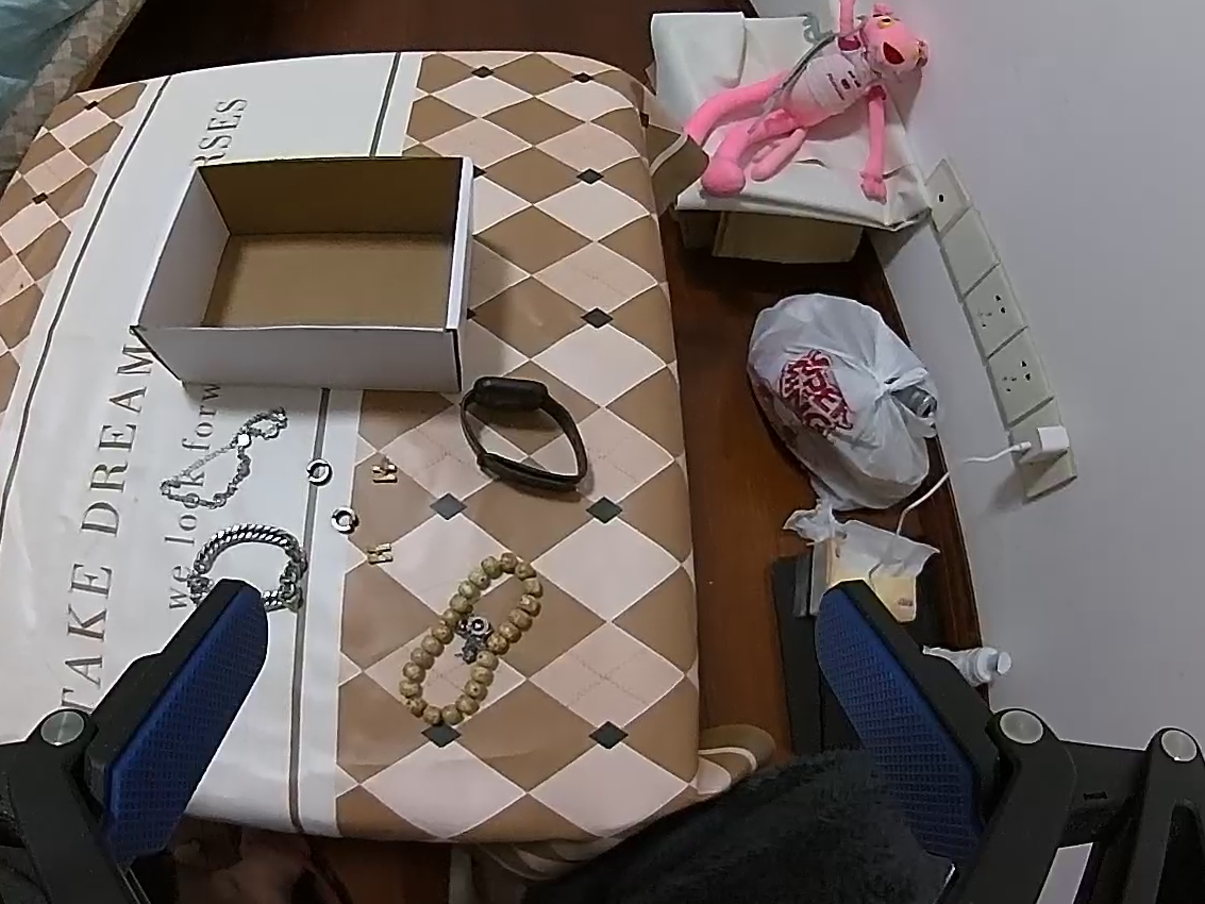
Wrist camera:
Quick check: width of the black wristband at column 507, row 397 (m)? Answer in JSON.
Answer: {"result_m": 0.066}
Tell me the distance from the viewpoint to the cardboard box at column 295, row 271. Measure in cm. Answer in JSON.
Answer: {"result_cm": 40.0}
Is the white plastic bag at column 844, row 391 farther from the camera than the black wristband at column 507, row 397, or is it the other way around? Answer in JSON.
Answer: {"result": "white plastic bag"}
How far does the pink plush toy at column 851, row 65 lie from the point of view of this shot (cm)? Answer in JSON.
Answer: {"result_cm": 74.2}
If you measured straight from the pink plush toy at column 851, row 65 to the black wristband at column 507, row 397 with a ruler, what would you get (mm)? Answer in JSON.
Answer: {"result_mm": 745}
